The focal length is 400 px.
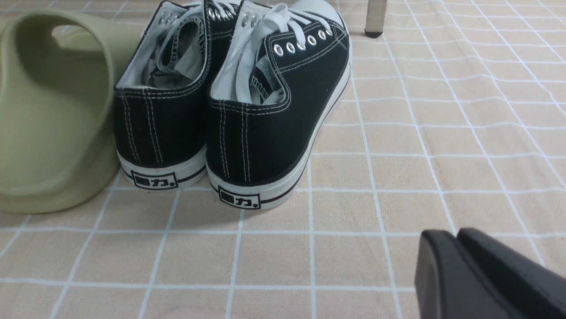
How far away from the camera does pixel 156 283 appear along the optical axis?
0.24 meters

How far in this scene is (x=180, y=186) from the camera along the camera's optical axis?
29.2 centimetres

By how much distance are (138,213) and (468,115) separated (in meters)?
0.29

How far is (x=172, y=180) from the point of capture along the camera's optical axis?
0.28m

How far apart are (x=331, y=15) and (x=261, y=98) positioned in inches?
3.72

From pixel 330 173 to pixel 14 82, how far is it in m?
0.26

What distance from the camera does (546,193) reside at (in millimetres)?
294

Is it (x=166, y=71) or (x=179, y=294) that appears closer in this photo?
(x=179, y=294)

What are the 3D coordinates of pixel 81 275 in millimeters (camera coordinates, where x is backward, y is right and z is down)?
(-239, -125, 65)

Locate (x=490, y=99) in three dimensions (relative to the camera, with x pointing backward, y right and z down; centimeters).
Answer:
(-38.1, 18.8, -6.4)

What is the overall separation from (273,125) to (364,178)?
0.10m

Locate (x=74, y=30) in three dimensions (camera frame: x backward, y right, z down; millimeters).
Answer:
(-423, -227, -143)

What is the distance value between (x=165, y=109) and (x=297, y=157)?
9.0 cm

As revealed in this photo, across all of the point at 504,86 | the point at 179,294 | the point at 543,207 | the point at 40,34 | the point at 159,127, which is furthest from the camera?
the point at 504,86

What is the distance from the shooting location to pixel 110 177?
0.965 ft

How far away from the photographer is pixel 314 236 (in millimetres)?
264

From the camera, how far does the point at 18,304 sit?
0.23m

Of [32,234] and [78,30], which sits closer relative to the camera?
[32,234]

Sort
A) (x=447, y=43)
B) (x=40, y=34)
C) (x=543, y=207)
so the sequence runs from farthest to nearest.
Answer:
(x=447, y=43) > (x=40, y=34) > (x=543, y=207)

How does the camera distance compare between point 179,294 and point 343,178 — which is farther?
point 343,178

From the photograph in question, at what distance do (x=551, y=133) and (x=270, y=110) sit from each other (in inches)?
10.26

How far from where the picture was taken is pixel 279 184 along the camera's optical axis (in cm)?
26.8

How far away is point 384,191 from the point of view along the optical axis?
0.29 m
